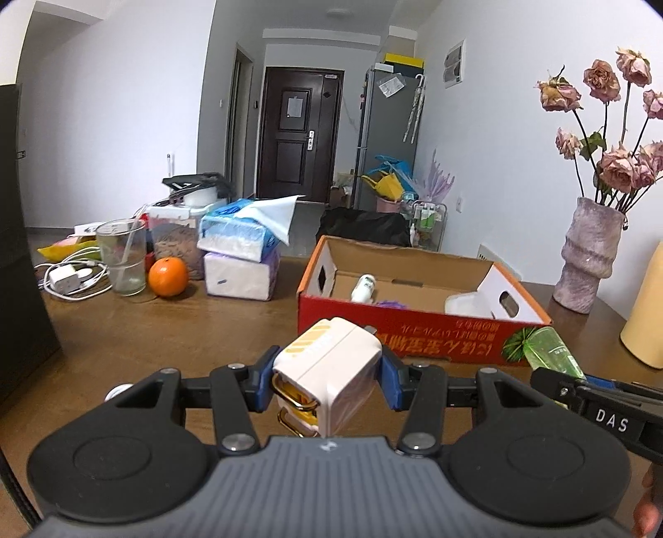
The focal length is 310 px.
**Question:** Looking at this photo, would you say the white charger block at pixel 332,364 is nearer to the camera than point 122,279?
**Answer:** Yep.

**Question:** Taking 8 inches as the threshold, is point 575,329 beyond it from the camera?
**Answer:** Yep.

**Question:** How much farther than point 429,156 is point 323,170 from the camera in inches?
**Answer:** 82.0

**Question:** What's the z-distance of point 348,342 from the camera in inches?
**Answer:** 5.0

